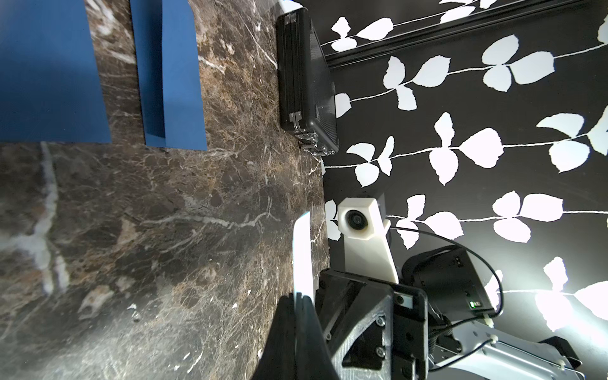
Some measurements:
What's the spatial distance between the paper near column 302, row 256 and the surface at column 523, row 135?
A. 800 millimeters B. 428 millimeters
A
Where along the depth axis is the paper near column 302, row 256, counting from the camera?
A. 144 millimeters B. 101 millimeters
B
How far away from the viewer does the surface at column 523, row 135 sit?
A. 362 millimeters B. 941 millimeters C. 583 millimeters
C
